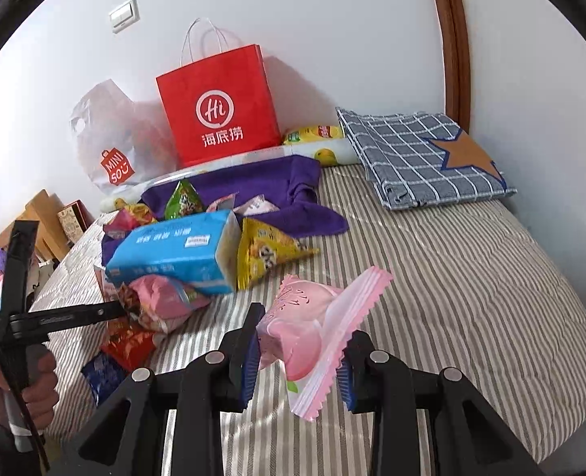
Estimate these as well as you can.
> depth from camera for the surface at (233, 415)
5.9 in, roughly.
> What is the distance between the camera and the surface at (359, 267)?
I'd say 10.0 in.
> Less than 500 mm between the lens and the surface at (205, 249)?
Yes.
